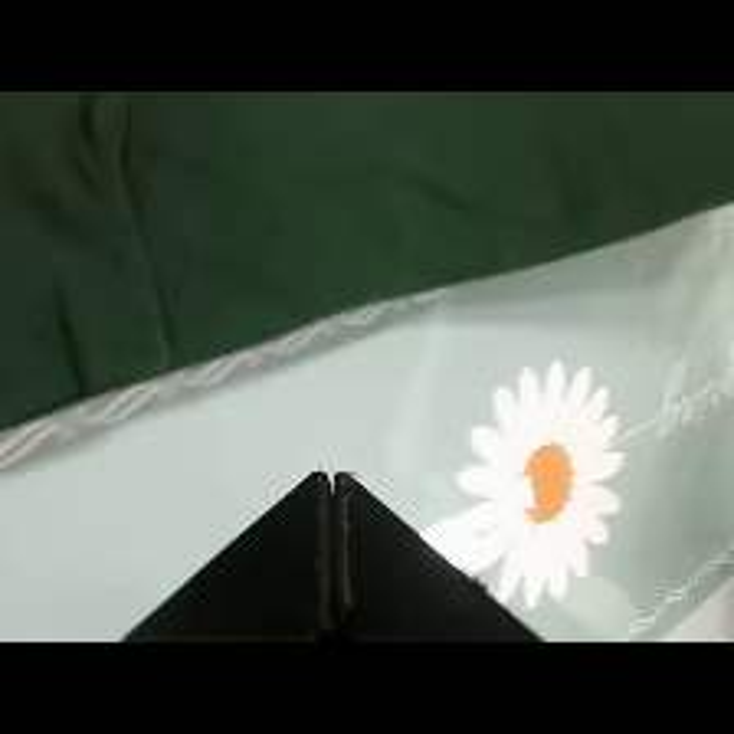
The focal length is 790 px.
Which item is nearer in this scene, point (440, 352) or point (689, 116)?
point (440, 352)

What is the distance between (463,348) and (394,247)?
60 millimetres

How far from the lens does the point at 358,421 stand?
32.3 centimetres

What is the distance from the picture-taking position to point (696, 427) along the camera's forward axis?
47.0cm

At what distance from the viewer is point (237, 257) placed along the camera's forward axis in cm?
28.6

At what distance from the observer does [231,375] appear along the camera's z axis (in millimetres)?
288

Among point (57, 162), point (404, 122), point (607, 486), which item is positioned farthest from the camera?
point (607, 486)

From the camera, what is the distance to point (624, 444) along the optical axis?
430 mm

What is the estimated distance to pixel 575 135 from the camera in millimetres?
389

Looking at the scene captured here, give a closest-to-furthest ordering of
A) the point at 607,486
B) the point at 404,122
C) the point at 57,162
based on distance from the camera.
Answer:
the point at 57,162 → the point at 404,122 → the point at 607,486

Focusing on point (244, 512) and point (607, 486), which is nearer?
point (244, 512)

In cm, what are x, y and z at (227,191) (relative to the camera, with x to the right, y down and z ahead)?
(-4.1, -6.7, 28.1)

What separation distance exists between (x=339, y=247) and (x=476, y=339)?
0.282ft

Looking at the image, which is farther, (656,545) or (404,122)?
(656,545)

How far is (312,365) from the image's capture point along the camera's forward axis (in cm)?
30.9

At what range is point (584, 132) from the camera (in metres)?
0.393

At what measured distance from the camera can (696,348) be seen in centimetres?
46.5

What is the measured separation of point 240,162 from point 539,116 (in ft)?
0.540

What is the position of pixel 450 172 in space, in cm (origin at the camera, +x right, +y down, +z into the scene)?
(4.7, -9.0, 34.2)

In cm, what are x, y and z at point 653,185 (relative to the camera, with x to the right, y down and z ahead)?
(16.9, -10.6, 42.8)

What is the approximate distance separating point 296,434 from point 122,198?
0.356 ft

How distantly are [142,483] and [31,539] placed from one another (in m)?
0.040

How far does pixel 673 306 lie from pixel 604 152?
0.103 meters
